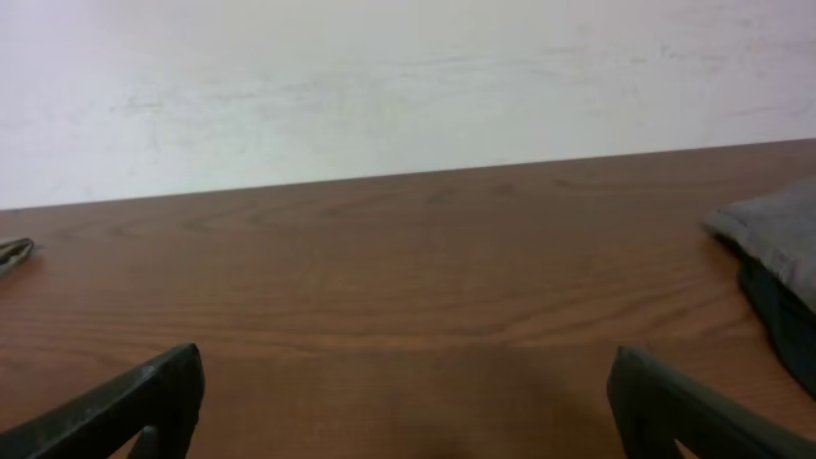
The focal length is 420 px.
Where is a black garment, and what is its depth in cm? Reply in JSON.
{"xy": [779, 318], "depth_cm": 29.2}
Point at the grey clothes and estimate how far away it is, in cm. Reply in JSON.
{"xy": [778, 230], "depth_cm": 34.1}
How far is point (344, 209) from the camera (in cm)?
54.2
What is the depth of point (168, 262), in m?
0.475
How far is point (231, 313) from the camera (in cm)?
38.4
